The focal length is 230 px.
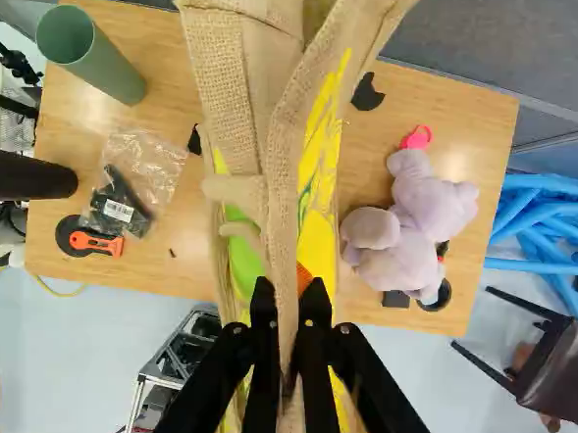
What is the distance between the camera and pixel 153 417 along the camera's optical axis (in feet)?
2.458

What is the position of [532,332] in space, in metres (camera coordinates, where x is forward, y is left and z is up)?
(1.384, -1.515, -0.723)

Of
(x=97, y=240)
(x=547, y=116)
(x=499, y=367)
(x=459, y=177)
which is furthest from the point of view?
(x=499, y=367)

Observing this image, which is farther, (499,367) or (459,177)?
(499,367)

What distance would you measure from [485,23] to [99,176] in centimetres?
81.4

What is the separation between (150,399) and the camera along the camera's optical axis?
2.467 feet

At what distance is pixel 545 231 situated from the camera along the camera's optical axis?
1.199m

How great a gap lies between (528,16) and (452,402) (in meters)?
1.875

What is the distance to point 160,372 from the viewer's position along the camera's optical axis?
69.7 cm

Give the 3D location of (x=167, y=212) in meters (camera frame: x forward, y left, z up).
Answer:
(0.520, 0.267, 0.009)

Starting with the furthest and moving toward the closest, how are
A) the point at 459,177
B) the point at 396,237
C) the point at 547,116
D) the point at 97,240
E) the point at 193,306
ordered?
1. the point at 193,306
2. the point at 547,116
3. the point at 459,177
4. the point at 97,240
5. the point at 396,237

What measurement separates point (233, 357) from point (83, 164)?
594 mm

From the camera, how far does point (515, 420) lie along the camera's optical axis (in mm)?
1404

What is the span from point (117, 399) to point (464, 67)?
2039 millimetres

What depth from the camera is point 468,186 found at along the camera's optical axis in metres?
0.425

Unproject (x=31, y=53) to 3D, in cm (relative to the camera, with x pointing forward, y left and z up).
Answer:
(79.5, 88.2, 56.2)

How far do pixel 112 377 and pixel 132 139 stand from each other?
141.6cm

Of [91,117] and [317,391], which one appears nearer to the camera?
[317,391]

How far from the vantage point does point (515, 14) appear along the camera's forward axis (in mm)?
405

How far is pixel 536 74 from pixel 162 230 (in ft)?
3.022

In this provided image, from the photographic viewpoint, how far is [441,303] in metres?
0.573

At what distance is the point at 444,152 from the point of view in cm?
55.6

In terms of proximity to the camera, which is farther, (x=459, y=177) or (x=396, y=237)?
(x=459, y=177)
